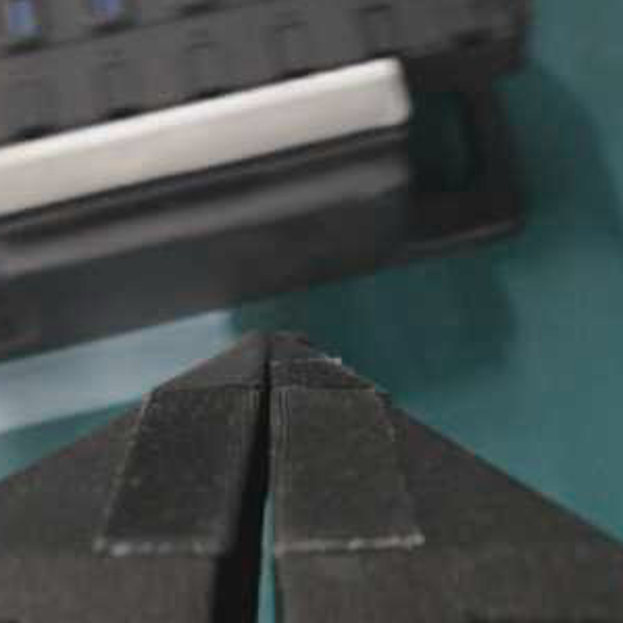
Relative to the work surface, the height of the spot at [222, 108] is 5.5 cm.
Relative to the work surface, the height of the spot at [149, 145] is 5.6 cm.
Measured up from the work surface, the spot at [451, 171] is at 0.0 cm.
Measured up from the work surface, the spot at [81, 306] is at 2.3 cm.
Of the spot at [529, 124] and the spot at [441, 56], the spot at [441, 56] is higher.
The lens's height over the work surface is 32.5 cm.
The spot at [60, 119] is 5.7 cm above the work surface.
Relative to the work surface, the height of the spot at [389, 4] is 5.4 cm.
